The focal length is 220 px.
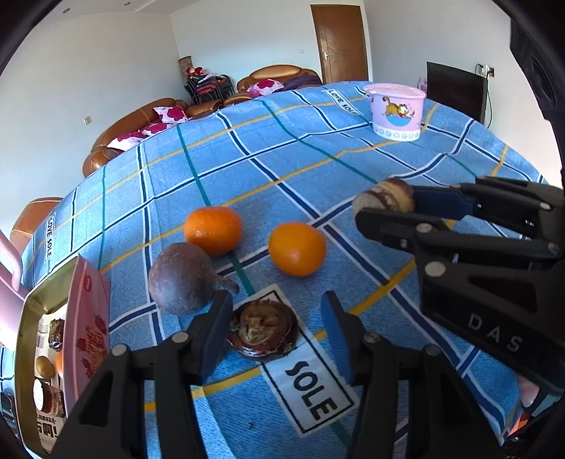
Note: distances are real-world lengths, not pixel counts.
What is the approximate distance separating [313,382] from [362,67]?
176.79 inches

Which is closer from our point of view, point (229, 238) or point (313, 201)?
point (229, 238)

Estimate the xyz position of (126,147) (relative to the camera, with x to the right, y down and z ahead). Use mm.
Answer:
(-1472, -925, 1598)

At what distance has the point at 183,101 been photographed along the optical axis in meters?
2.75

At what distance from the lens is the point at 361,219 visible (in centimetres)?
11.3

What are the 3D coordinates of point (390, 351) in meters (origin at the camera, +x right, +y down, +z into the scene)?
(0.040, 0.039, 0.062)

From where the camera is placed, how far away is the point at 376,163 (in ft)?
0.74

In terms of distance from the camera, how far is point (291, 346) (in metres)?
0.10

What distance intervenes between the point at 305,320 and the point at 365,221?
6.8 centimetres

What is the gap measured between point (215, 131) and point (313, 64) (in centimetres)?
398.0

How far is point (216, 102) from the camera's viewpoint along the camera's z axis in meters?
2.75

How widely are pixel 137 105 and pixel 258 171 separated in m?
3.25

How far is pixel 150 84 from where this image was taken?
2244mm

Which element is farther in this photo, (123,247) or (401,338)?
(123,247)

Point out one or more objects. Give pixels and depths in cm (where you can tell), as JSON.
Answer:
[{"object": "pink tin box", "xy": [46, 339]}, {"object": "desk", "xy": [318, 148], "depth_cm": 26.4}, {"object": "pink tub", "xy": [396, 109], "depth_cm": 23.7}, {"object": "dark purple fruit", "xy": [180, 279], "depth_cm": 11.5}]

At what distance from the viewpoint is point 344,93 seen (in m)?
0.36

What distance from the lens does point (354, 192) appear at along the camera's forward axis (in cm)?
19.3

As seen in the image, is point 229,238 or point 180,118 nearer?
point 229,238
